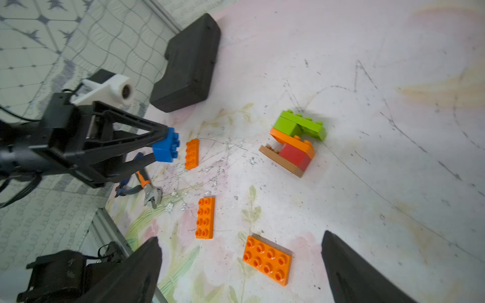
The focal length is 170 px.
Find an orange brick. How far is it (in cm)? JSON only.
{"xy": [267, 260], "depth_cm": 22.1}
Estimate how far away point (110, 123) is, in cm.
19.6
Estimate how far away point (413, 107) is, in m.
0.194
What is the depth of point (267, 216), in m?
0.250
